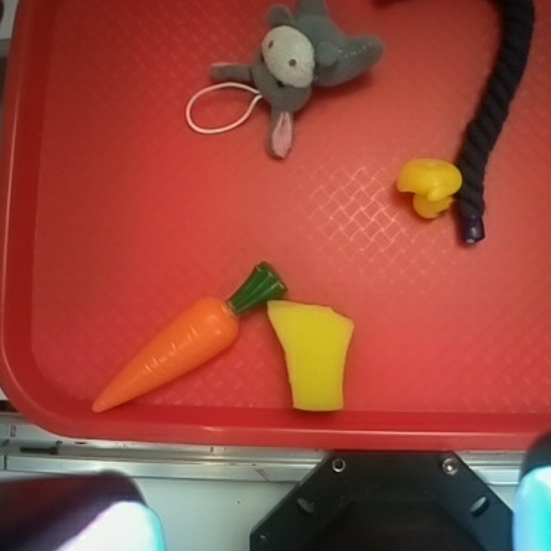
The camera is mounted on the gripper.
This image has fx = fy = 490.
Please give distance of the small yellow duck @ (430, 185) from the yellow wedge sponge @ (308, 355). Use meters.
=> 0.118 meters.
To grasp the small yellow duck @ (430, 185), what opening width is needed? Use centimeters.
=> 3.0 centimeters.
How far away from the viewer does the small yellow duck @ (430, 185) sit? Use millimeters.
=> 275 millimeters.
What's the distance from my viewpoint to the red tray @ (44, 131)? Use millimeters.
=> 290 millimeters.
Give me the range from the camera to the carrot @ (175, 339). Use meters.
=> 0.260 meters.
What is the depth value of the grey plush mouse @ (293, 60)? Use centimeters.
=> 25.9 centimeters.
